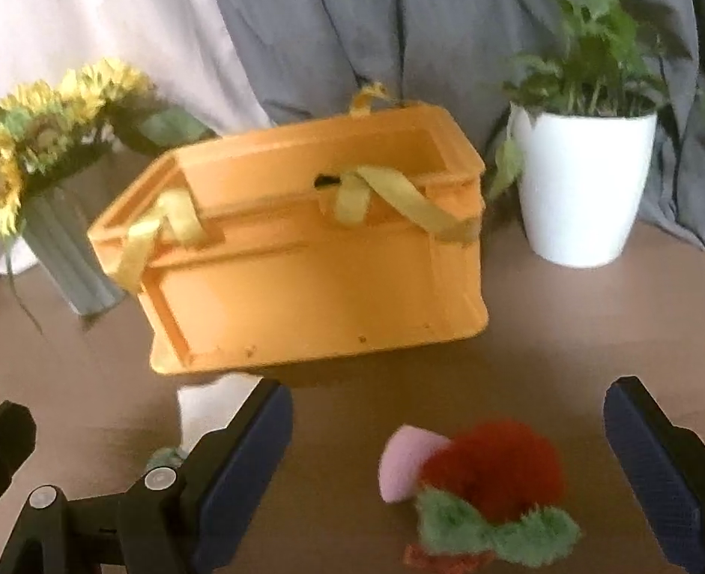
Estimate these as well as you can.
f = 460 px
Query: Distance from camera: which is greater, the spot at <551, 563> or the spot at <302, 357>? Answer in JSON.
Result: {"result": "spot at <302, 357>"}
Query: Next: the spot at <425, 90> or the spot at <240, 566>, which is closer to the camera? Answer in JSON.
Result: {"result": "spot at <240, 566>"}
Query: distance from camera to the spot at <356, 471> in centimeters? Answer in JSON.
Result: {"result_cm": 27.8}
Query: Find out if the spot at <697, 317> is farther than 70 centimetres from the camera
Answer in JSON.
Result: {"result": false}
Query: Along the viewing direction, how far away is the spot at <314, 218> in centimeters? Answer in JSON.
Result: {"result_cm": 29.1}
